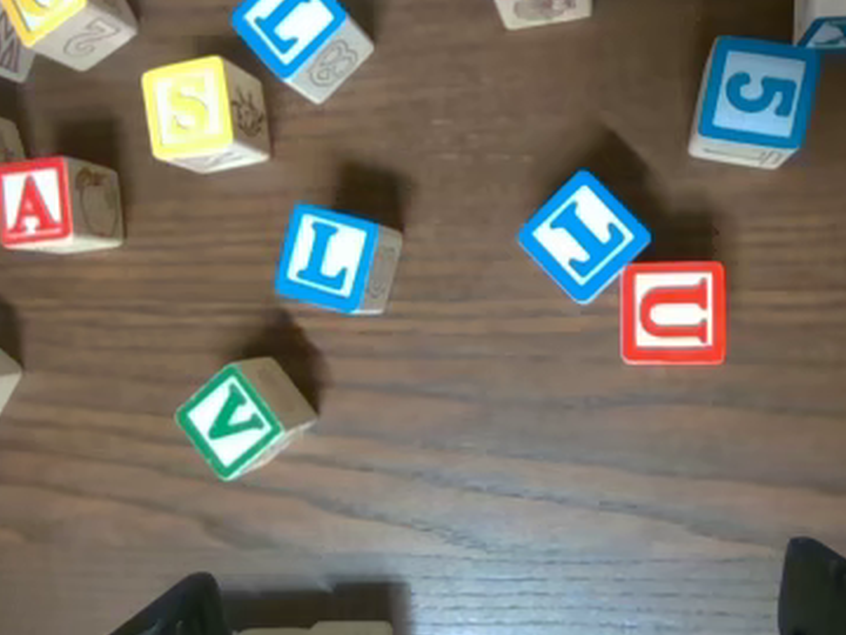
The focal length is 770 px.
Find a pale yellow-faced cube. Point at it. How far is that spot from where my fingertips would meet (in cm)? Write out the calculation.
Where the fingertips would meet: pixel (476, 622), depth: about 9.5 cm
Pale yellow-faced cube: pixel (207, 109), depth: about 25.2 cm
Ahead = object depth - fingertip depth = 25.2 - 9.5 = 15.7 cm
Right of the fingertips: about -8.9 cm
Down from the fingertips: about -11.2 cm
Distance = sqrt(ahead^2 + right^2 + down^2) = sqrt(15.7^2 + (-8.9)^2 + (-11.2)^2) = 21.2 cm
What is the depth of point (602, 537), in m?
0.27
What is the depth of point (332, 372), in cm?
27.9
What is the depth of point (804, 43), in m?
0.24
